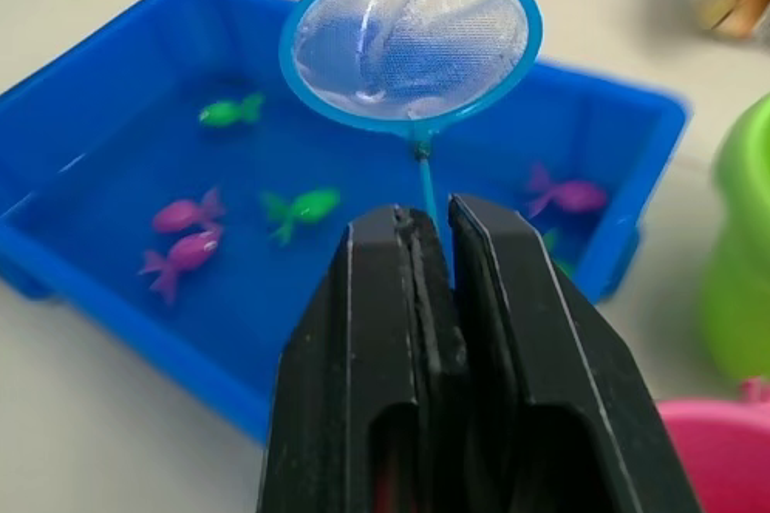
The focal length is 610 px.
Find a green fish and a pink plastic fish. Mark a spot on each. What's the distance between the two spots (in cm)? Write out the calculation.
Green fish: at (218, 115), depth ≈ 36.6 cm
Pink plastic fish: at (579, 197), depth ≈ 27.4 cm
Offset in the image plane ≈ 19.3 cm
Depth offset = 36.6 − 27.4 = 9.2 cm
Total distance = √(offset in the image plane² + depth offset²) = √(19.3² + 9.2²) = 21.4 cm
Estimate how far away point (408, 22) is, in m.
0.187
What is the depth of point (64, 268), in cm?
25.2
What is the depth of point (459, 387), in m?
0.061
